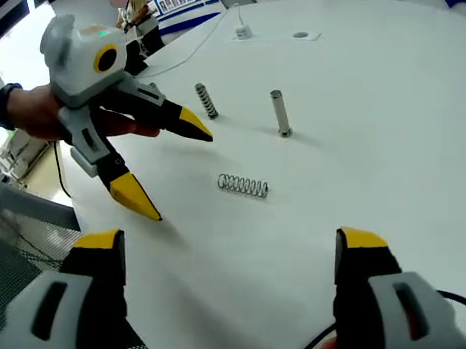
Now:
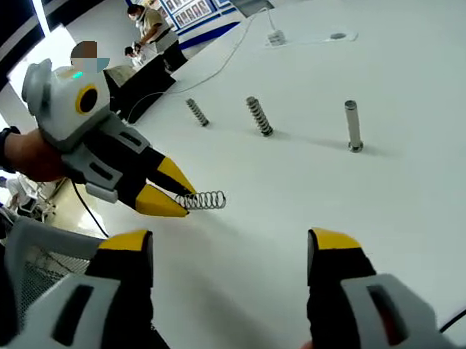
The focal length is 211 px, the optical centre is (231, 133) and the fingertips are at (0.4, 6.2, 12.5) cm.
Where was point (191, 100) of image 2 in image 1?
[153, 84]
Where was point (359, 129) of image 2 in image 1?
[286, 116]
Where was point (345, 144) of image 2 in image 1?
[276, 130]
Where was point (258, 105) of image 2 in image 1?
[205, 91]
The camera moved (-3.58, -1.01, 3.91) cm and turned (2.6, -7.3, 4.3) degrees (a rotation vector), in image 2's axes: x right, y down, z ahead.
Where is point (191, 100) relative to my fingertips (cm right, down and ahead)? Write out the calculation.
Match in image 1: (153, 84)
Lens distortion: too large to triangulate
Estimated depth ≈ 35.2 cm
Right of the camera ≈ -6.8 cm
Down from the camera ≈ -5.7 cm
Offset = (right, down, depth) − fingertips = (-6.8, -5.7, 35.2) − (0.4, 6.2, 12.5) = (-7.2, -11.9, 22.7) cm
Would closing now pinch that exact spot? no
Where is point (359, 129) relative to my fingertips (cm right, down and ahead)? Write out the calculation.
Match in image 1: (286, 116)
Lens distortion: too large to triangulate
Estimated depth ≈ 17.6 cm
Right of the camera ≈ 12.3 cm
Down from the camera ≈ -0.4 cm
Offset = (right, down, depth) − fingertips = (12.3, -0.4, 17.6) − (0.4, 6.2, 12.5) = (11.9, -6.6, 5.1) cm
Would closing now pinch that exact spot? no
